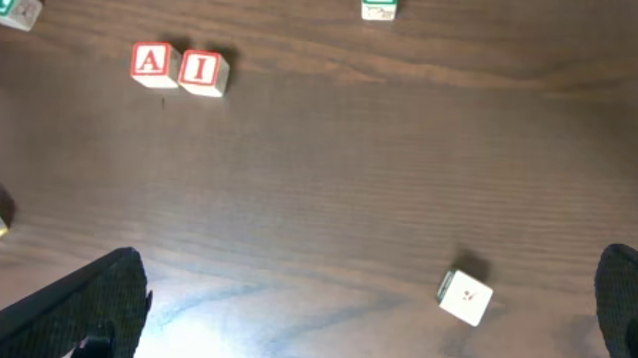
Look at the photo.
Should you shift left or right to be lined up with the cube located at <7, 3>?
left

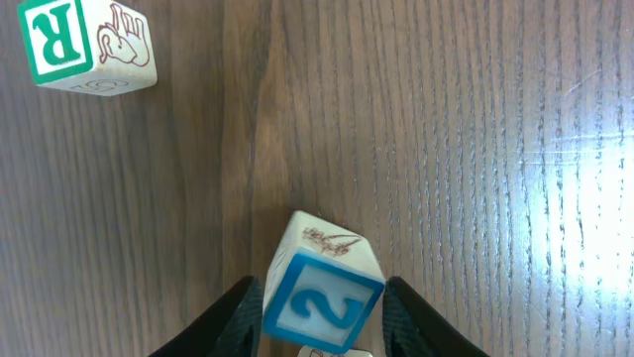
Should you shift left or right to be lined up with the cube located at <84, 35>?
left

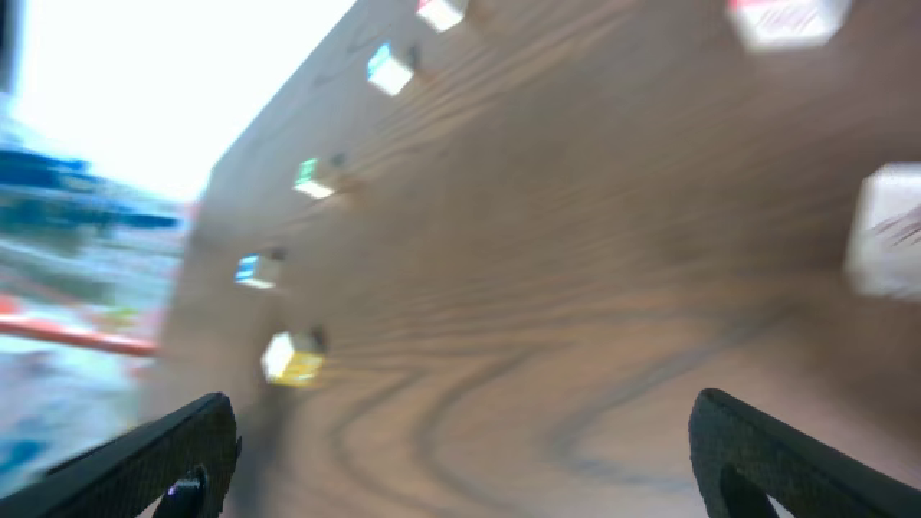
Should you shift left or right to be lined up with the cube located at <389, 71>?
left

